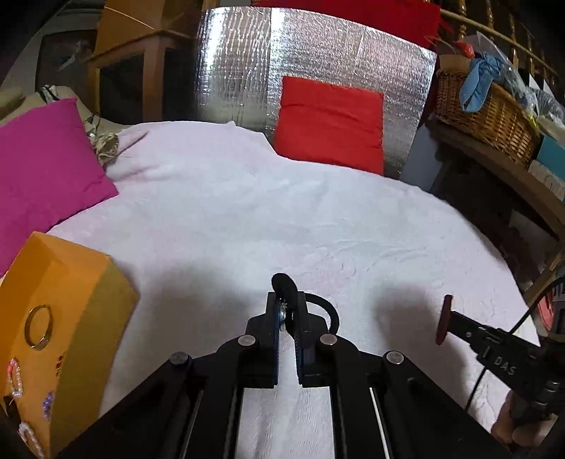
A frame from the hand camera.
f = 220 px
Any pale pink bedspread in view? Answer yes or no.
Yes
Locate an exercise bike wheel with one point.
Not found
